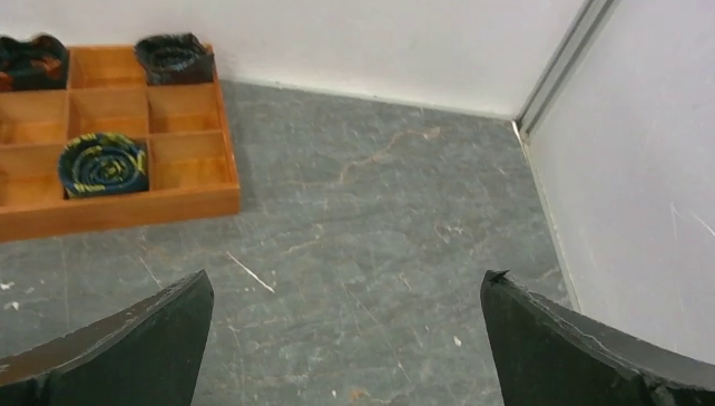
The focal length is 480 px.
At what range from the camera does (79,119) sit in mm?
571

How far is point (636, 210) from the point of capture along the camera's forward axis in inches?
21.08

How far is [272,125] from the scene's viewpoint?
0.655 m

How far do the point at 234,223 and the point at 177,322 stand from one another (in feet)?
1.428

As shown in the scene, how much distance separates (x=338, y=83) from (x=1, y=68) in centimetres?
41.8

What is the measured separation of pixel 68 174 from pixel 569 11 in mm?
643

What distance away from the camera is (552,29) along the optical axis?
677 millimetres

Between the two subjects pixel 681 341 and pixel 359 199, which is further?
pixel 359 199

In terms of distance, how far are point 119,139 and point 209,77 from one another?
0.148m

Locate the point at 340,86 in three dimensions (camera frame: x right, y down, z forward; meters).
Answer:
(-0.026, -0.172, 0.726)

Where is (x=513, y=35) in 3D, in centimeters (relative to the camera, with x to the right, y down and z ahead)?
(21.7, -23.2, 68.3)

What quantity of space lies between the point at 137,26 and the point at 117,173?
0.862ft

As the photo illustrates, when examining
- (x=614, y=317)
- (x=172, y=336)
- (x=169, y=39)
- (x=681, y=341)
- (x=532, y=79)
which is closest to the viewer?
(x=172, y=336)

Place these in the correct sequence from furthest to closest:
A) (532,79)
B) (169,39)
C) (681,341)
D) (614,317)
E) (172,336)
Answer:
(532,79) > (169,39) > (614,317) > (681,341) > (172,336)

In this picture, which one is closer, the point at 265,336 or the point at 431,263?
the point at 265,336

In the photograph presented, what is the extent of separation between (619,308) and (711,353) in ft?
0.386

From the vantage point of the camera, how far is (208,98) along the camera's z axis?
61.3 cm

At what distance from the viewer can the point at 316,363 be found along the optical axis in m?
0.459

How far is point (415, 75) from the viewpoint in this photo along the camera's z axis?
2.388 ft

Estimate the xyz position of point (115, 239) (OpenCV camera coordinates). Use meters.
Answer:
(-0.257, 0.039, 0.502)

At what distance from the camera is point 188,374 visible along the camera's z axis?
124 mm

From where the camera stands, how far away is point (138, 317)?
0.102 m

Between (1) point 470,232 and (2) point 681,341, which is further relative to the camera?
(1) point 470,232
